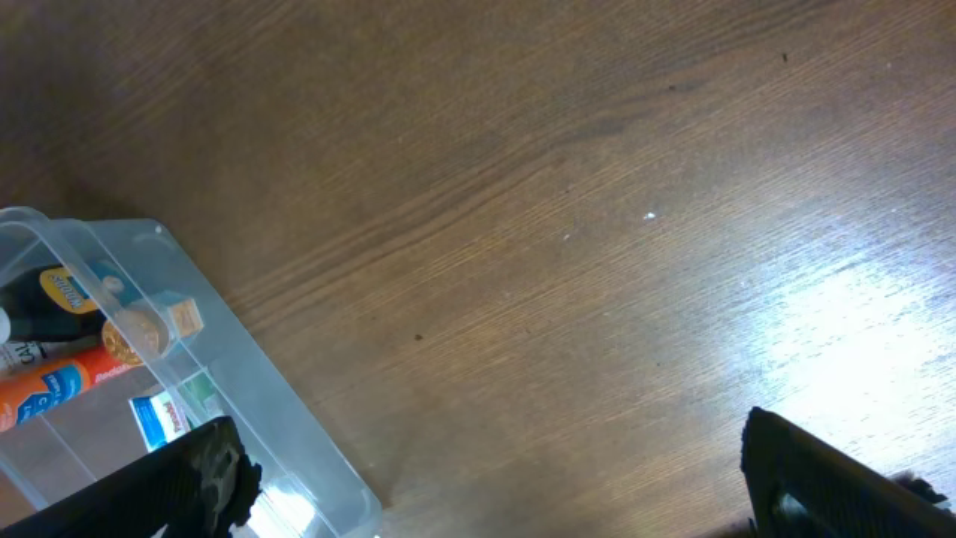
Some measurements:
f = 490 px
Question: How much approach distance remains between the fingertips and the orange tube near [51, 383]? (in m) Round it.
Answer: 0.16 meters

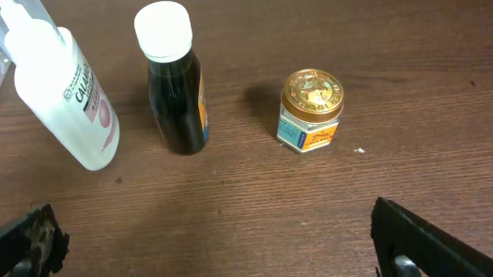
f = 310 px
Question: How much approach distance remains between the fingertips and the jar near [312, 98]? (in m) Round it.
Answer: 0.11 meters

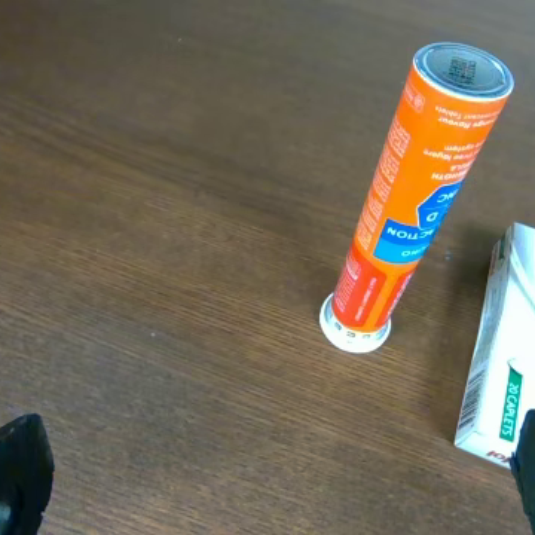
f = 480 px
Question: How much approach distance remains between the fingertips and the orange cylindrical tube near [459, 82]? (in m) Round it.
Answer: 0.07 meters

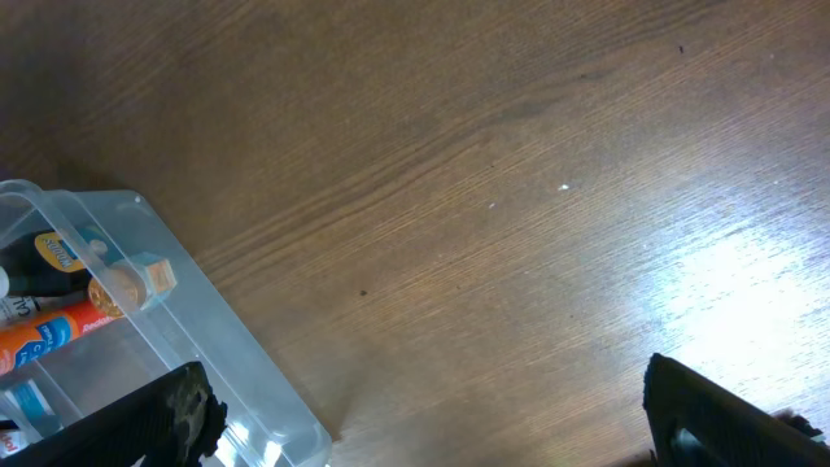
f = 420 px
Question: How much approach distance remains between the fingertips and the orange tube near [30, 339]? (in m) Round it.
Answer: 0.15 meters

